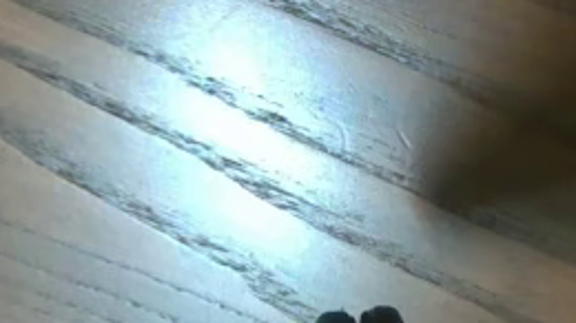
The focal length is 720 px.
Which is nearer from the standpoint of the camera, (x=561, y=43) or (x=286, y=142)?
(x=561, y=43)

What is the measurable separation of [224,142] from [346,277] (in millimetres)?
30

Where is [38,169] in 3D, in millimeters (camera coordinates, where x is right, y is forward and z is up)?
(-43, 130, -1)

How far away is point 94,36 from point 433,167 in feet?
0.18

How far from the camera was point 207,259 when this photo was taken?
0.13 m

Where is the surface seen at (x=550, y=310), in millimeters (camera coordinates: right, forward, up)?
(41, 110, -23)

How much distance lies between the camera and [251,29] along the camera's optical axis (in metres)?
0.10

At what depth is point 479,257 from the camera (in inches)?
4.30

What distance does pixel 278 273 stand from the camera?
124mm

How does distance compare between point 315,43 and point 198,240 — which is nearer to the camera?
point 315,43

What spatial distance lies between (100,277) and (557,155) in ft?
0.28

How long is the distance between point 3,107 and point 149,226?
32 millimetres

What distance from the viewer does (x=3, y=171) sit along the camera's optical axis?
0.13 metres

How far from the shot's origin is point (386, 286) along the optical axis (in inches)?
4.64

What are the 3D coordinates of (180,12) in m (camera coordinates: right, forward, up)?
(-0.016, 0.106, 0.022)

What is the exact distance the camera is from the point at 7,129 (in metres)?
0.13

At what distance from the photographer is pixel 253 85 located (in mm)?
107

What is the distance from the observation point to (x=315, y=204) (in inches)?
4.51

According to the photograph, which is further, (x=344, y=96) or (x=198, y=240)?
(x=198, y=240)

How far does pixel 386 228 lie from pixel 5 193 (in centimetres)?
7.1

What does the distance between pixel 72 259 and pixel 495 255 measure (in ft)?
0.26
